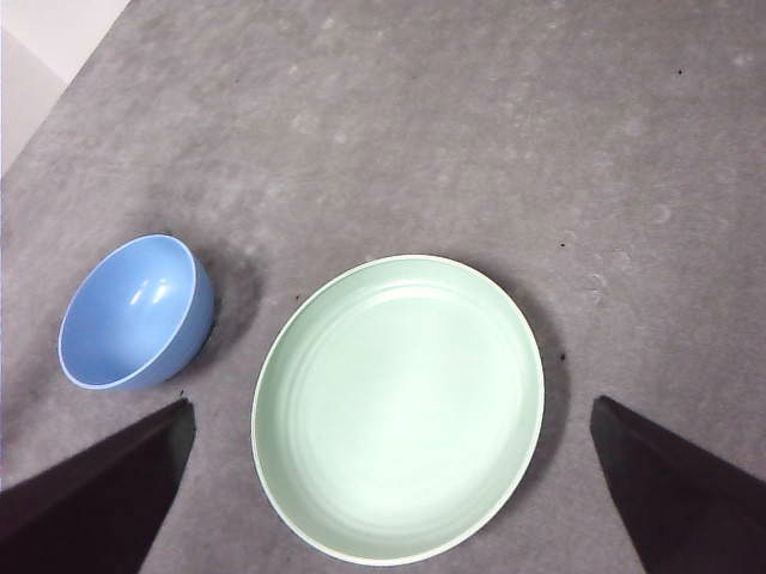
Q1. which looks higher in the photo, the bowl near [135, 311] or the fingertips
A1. the bowl near [135, 311]

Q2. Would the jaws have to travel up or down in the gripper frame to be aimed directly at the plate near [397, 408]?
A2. down

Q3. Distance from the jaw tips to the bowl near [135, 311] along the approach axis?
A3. 0.342 meters

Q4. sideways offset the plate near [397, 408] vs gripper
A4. 0.003 meters to the right

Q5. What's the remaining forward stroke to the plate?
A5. 0.201 meters

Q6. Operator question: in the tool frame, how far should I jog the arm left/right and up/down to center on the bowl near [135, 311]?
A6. 0.231 meters to the left and 0.126 meters down

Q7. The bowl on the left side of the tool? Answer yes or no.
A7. yes

